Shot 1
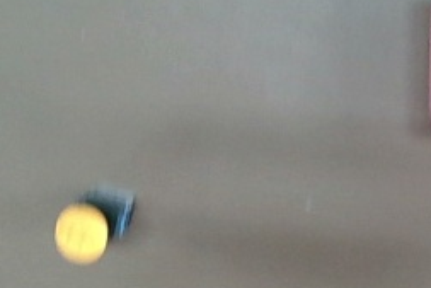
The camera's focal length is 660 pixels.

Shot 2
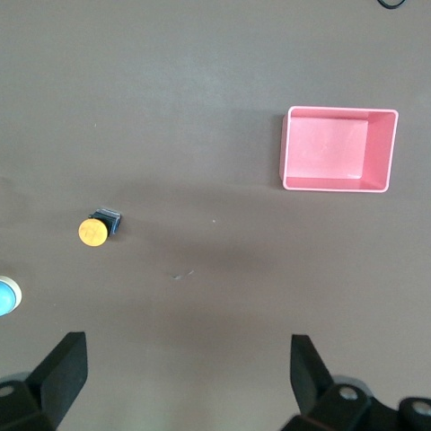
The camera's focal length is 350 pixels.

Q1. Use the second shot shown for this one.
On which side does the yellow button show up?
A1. left

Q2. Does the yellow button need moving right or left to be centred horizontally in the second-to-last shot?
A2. right

